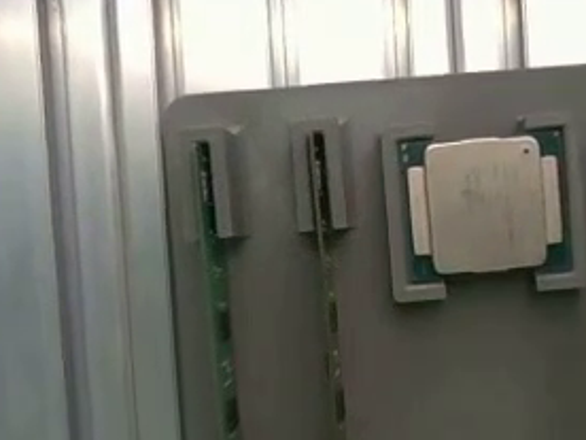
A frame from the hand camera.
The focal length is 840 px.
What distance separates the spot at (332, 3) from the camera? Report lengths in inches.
11.6 inches
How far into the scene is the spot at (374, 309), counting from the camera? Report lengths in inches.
11.1 inches
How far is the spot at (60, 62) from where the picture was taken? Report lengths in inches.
12.0 inches
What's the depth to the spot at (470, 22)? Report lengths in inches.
11.5 inches
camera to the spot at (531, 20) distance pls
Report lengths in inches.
11.4 inches
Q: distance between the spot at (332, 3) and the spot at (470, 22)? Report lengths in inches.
1.9 inches
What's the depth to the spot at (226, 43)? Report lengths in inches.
11.7 inches
